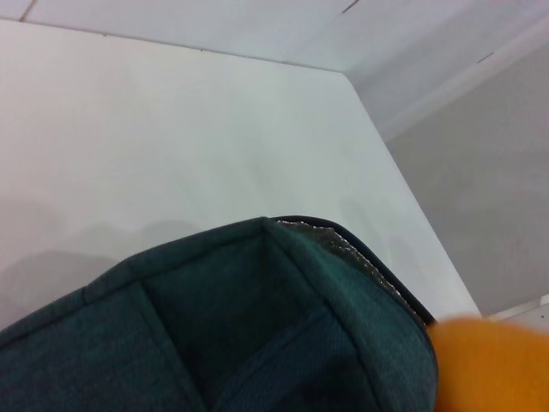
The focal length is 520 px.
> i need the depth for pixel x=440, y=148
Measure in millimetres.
1482 millimetres.
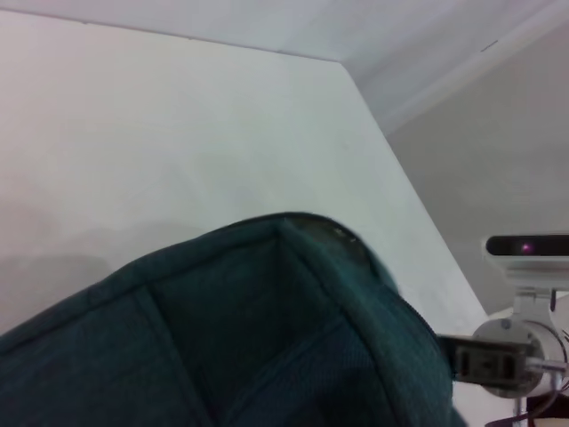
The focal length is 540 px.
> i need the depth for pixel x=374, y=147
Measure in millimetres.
817 millimetres.
